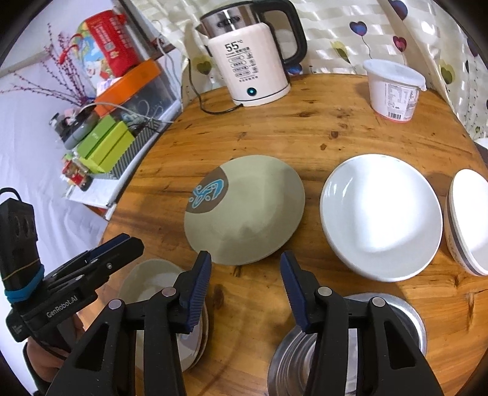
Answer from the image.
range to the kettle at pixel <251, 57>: 27.2 centimeters
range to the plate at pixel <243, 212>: 22.3 centimeters
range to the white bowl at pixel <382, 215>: 13.6 centimeters
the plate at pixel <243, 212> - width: 14.8 centimeters
